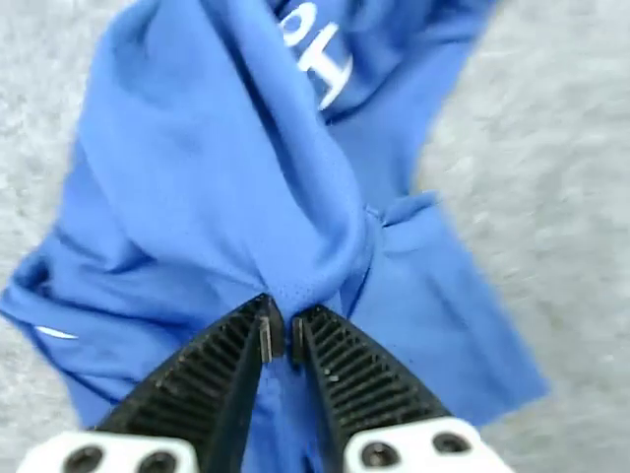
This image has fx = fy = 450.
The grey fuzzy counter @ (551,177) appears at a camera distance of 0.16 m.
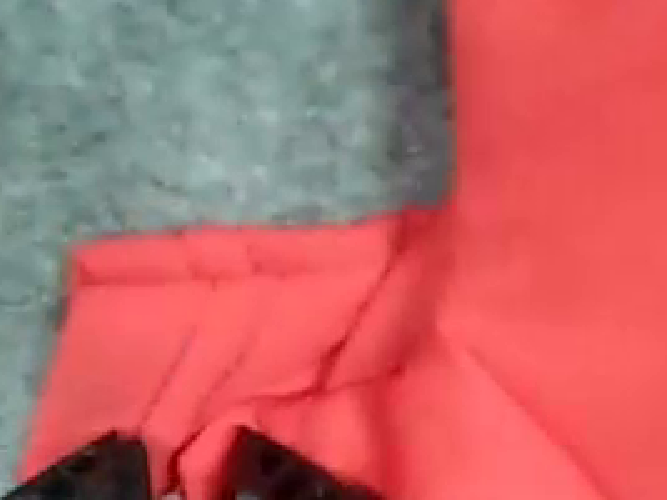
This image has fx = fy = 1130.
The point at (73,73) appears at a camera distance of 0.10 m.
